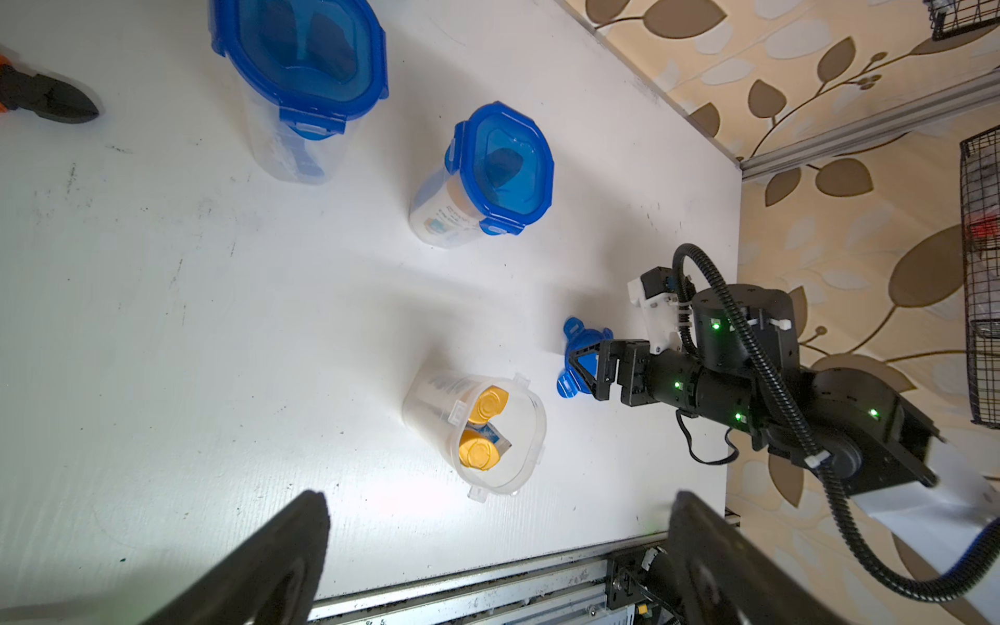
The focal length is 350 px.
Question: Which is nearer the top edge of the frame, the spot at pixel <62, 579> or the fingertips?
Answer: The fingertips are closer to the top edge than the spot at pixel <62, 579>.

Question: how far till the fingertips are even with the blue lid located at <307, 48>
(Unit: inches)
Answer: The blue lid located at <307, 48>: 8.1 in.

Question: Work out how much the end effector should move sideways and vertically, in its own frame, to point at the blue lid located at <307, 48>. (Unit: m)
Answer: Shift 0.121 m left and 0.128 m up.

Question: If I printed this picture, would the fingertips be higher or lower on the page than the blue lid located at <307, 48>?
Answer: In the picture, the fingertips appear lower than the blue lid located at <307, 48>.

